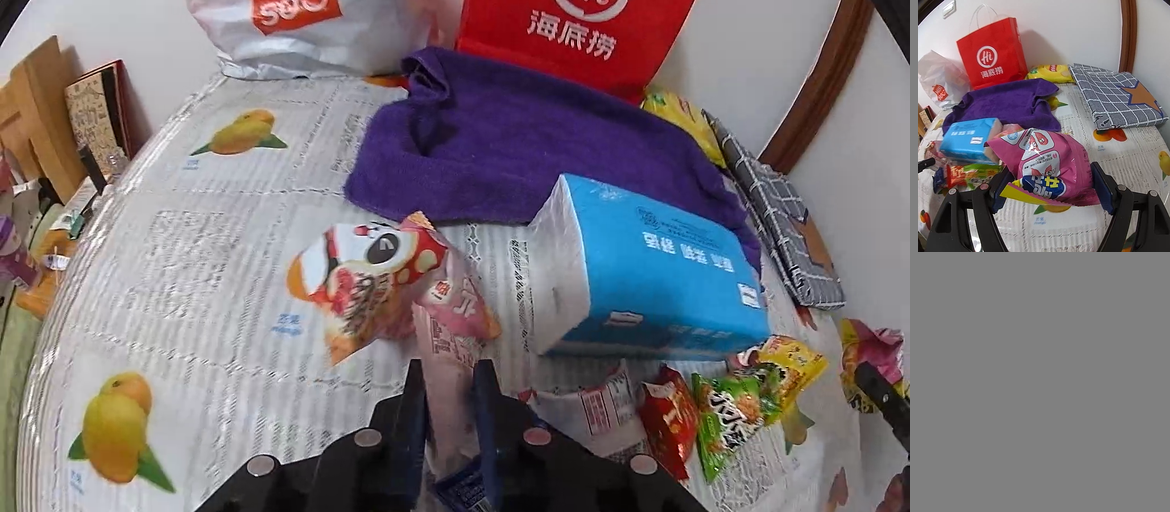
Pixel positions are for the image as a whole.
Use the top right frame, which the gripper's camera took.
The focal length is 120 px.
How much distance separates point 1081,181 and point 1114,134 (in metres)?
0.193

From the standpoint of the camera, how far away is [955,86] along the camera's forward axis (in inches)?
14.87

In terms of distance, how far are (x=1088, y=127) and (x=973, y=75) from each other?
447mm

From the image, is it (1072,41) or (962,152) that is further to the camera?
(1072,41)

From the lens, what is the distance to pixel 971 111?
0.374m

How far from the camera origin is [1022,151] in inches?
3.85

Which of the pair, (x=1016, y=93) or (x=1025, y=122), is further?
(x=1016, y=93)

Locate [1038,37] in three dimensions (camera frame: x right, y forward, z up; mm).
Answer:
(-31, 392, 367)

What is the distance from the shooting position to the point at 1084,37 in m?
0.384

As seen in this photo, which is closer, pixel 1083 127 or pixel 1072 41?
pixel 1083 127

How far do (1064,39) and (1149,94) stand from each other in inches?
15.28

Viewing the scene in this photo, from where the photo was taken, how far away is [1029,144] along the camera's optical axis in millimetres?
92

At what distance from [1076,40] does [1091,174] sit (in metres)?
0.515

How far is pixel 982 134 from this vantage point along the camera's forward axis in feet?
0.664

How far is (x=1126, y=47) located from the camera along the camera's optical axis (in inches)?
13.81

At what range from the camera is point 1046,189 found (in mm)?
75

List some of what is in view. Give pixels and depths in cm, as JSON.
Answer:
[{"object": "yellow chip bag", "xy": [1050, 73], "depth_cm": 40.4}, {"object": "big pink snack bag", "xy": [1050, 161], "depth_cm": 8.4}, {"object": "grey checked bag", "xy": [1118, 97], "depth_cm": 29.4}]

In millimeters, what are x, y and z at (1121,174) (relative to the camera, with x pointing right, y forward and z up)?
(137, 167, -85)
